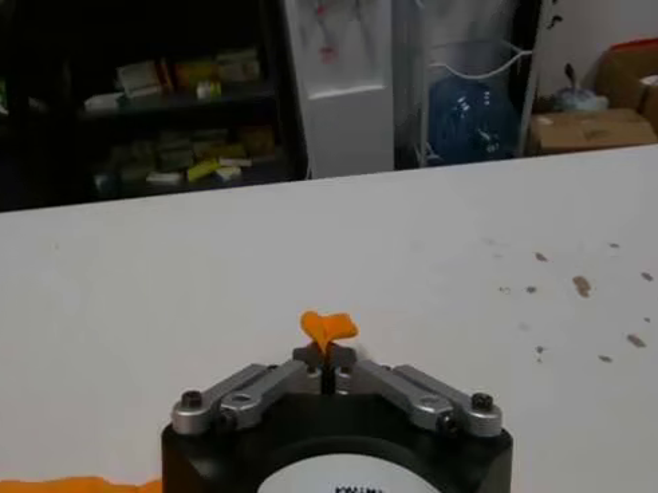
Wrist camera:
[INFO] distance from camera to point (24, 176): 104.1 cm
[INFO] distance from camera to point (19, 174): 103.4 cm
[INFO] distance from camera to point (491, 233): 31.8 cm
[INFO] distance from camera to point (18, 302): 31.9 cm
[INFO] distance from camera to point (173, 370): 25.7 cm
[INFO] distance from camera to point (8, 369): 27.0 cm
